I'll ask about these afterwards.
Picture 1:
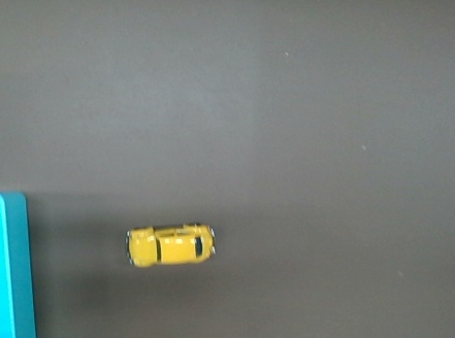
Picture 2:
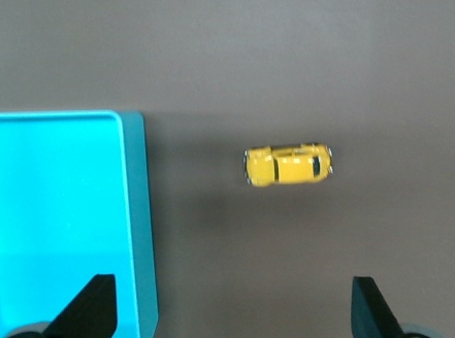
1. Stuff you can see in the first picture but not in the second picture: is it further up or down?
up
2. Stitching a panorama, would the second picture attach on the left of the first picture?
yes
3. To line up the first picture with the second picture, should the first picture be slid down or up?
up
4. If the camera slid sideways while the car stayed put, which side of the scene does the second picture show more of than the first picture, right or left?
left
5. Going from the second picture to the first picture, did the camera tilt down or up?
up
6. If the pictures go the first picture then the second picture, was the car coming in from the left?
yes
